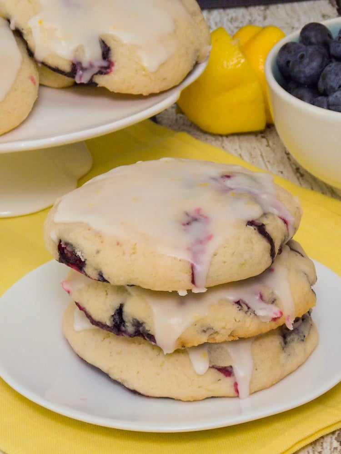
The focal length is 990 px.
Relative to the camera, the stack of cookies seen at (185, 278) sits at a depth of 28.9 centimetres.
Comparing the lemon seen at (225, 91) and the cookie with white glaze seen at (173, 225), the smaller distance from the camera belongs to the cookie with white glaze.
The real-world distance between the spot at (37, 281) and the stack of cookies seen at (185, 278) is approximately 8.1 centimetres.
